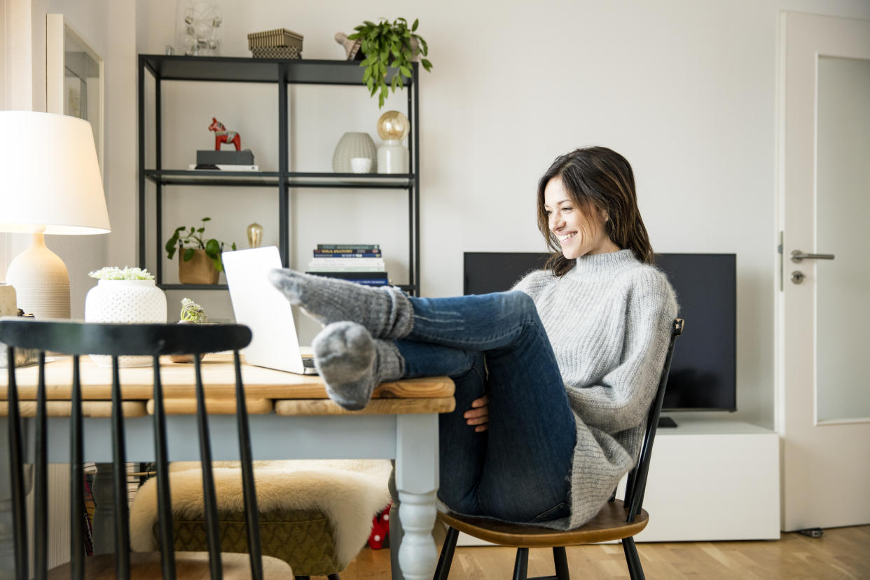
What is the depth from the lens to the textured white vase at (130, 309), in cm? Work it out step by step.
Opposite edges: (125, 280), (125, 367)
Real size across the view ≈ 14.8 cm
Size in the image = 367 - 280 = 87 px
Focal length ≈ 700 px
Distance from the camera = focal length * real size / size in the image = 700 * 14.8 / 87 = 119.1 cm
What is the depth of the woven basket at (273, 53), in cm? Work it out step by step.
Opposite edges: (251, 52), (301, 52)
Real size across the view ≈ 19.5 cm
Size in the image = 301 - 251 = 50 px
Distance from the camera = focal length * real size / size in the image = 700 * 19.5 / 50 = 273.0 cm
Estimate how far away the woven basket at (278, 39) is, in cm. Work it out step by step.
Opposite edges: (247, 38), (303, 38)
Real size across the view ≈ 21.9 cm
Size in the image = 303 - 247 = 56 px
Distance from the camera = focal length * real size / size in the image = 700 * 21.9 / 56 = 273.7 cm
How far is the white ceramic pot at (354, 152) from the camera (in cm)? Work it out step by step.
Opposite edges: (333, 154), (376, 154)
Real size across the view ≈ 17.4 cm
Size in the image = 376 - 333 = 43 px
Distance from the camera = focal length * real size / size in the image = 700 * 17.4 / 43 = 283.3 cm
